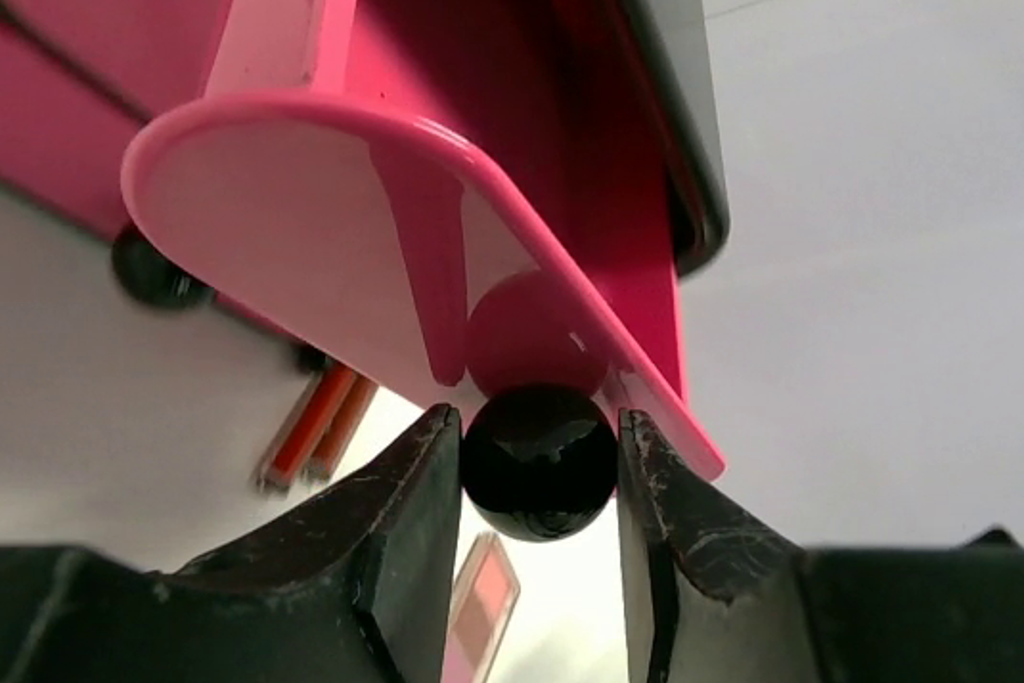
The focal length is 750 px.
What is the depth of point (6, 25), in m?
0.154
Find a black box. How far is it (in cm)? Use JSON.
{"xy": [659, 66], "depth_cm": 17.1}
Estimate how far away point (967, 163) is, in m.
0.630
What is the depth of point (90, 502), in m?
0.217
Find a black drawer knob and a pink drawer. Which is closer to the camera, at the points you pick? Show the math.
Black drawer knob: pixel (538, 463), depth ≈ 13.6 cm
Pink drawer: pixel (295, 219), depth ≈ 9.6 cm
Comparison: 9.6 < 13.6
Answer: pink drawer
